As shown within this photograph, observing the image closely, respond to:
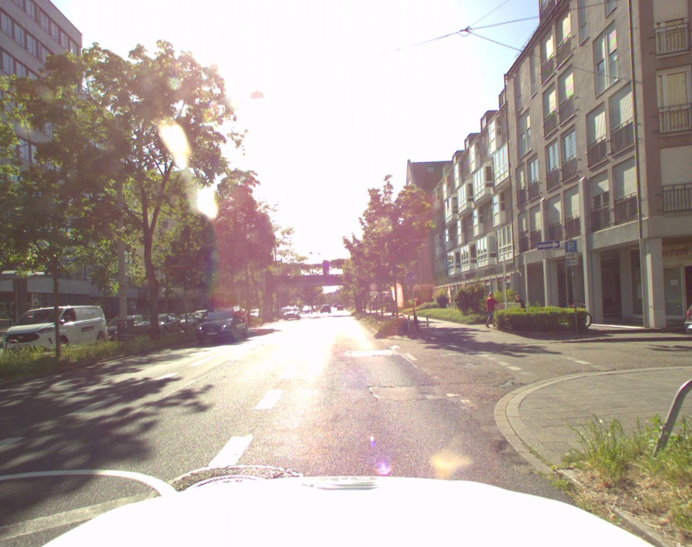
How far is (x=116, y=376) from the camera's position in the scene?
439 inches

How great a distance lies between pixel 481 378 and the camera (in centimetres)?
873

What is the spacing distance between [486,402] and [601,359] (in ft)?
17.5

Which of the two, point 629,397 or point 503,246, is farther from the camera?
point 503,246

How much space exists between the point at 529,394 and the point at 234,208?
30260 mm

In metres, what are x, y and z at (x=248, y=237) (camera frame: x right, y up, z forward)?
(-9.03, 3.26, 42.88)

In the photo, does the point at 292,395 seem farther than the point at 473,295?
No

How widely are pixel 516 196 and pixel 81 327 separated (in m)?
25.1

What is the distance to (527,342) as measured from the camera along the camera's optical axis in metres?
16.1

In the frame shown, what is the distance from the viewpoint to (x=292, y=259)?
66.4 meters

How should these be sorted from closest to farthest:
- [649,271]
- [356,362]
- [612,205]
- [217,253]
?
[356,362], [649,271], [612,205], [217,253]

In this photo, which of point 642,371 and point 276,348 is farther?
point 276,348

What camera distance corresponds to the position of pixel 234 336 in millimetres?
22665

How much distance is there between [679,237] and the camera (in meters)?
17.6

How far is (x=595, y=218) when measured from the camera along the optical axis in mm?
20812

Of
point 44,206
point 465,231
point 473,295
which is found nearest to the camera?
point 44,206

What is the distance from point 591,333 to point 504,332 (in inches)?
126

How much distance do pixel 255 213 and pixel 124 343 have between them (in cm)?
2269

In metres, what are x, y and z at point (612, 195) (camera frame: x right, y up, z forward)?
(10.87, 3.12, 19.43)

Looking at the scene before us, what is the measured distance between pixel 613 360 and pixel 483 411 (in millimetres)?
5968

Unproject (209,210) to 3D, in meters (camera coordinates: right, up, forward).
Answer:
(-10.34, 4.62, 35.12)

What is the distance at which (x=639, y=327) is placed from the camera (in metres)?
17.2

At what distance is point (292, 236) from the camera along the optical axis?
67.3 metres
